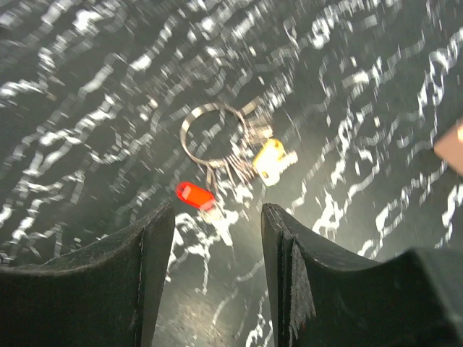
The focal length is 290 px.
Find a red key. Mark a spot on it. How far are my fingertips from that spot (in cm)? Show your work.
Where the fingertips would meet: pixel (216, 208), depth ≈ 14.9 cm
Red key: pixel (197, 196), depth ≈ 33.4 cm
Ahead = object depth - fingertip depth = 33.4 - 14.9 = 18.5 cm
Right of the fingertips ≈ -3.3 cm
Down from the fingertips ≈ 0.8 cm
Distance = √(ahead² + right² + down²) = √(18.5² + (-3.3)² + 0.8²) = 18.8 cm
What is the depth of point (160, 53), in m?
0.397
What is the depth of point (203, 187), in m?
0.341
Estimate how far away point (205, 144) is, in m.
0.356
